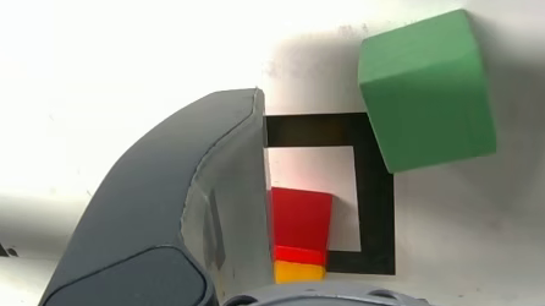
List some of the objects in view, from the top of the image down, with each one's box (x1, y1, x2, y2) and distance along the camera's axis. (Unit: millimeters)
green block: [358, 10, 496, 173], 159 mm
red block: [271, 187, 332, 267], 230 mm
yellow block: [274, 261, 325, 284], 223 mm

